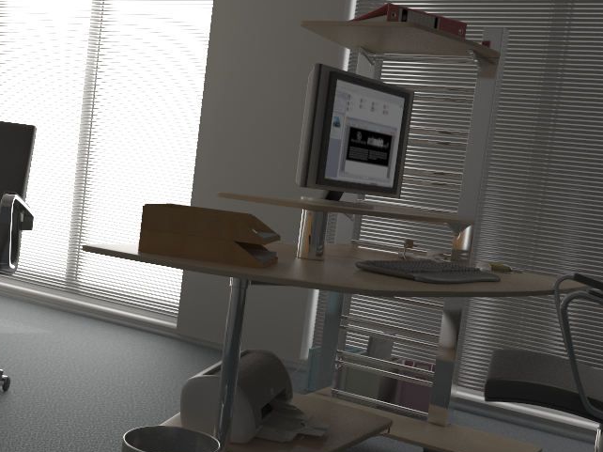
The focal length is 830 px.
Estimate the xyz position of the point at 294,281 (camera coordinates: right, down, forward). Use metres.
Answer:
(-0.02, 0.12, 1.83)

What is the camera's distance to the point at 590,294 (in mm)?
1874

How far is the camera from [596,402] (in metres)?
1.92

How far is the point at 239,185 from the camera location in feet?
14.6

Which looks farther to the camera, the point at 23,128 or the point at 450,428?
the point at 23,128

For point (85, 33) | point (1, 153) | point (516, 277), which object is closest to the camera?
point (516, 277)

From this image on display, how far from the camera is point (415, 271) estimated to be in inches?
86.2

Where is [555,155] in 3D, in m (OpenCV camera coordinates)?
(1.13, -0.31, 3.76)

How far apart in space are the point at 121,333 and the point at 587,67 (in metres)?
2.74

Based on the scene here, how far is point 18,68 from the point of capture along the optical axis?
5531 mm

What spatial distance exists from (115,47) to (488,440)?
340 centimetres

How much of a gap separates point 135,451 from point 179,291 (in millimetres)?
3232

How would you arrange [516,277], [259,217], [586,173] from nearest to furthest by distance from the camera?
[516,277], [586,173], [259,217]

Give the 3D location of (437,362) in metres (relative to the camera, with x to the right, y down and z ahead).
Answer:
(0.49, 0.50, 3.03)

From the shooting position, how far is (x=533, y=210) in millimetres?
3792

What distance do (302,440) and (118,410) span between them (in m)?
1.23

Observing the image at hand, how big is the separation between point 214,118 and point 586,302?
84.1 inches

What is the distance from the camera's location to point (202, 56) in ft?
15.8

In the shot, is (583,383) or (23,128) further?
(23,128)

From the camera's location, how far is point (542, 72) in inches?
149

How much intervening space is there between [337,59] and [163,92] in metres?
1.14

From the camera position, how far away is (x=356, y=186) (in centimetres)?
273

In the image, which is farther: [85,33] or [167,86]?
[85,33]
